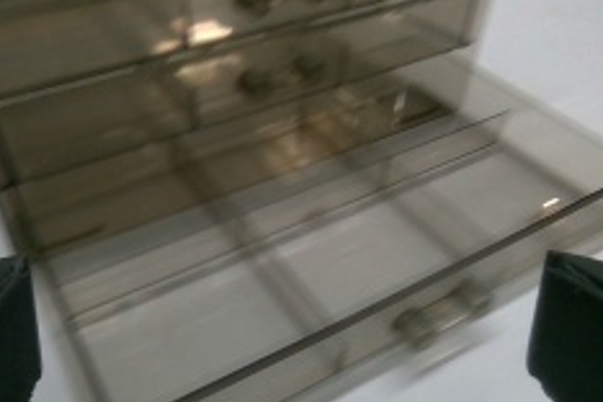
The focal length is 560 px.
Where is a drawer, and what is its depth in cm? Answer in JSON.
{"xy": [277, 246], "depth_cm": 22.8}
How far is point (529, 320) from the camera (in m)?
0.199
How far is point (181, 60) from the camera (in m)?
0.201
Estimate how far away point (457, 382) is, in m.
0.182
